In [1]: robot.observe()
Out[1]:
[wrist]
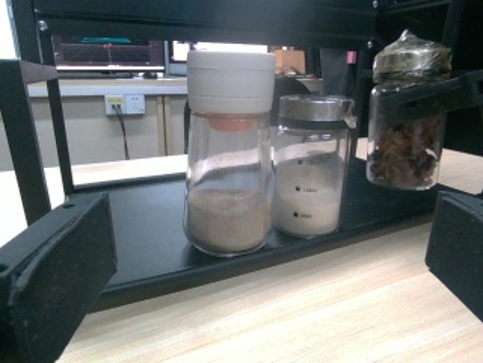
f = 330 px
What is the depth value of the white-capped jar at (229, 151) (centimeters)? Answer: 25
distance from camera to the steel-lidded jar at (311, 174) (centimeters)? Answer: 30
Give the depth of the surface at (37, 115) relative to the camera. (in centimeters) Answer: 161
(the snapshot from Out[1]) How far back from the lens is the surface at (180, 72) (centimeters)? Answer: 223
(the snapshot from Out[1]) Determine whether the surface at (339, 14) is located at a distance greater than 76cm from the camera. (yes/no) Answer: No
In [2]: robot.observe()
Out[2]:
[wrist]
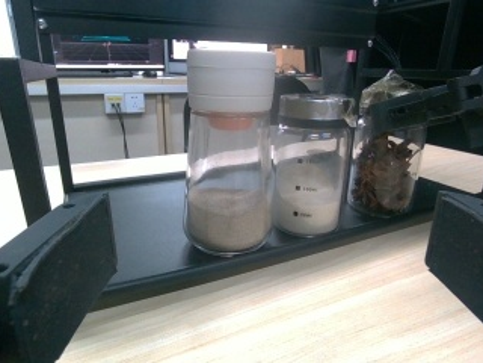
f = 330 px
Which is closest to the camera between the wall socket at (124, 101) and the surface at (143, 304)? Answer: surface at (143, 304)
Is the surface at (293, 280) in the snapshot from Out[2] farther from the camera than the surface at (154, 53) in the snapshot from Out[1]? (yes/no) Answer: No
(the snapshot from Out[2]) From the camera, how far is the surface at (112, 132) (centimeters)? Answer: 178
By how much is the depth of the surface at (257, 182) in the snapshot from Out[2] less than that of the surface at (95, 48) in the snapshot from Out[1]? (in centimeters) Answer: 177
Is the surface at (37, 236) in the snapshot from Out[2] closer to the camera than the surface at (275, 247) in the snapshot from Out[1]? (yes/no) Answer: Yes
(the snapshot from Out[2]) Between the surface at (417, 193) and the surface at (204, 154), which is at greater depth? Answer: surface at (417, 193)
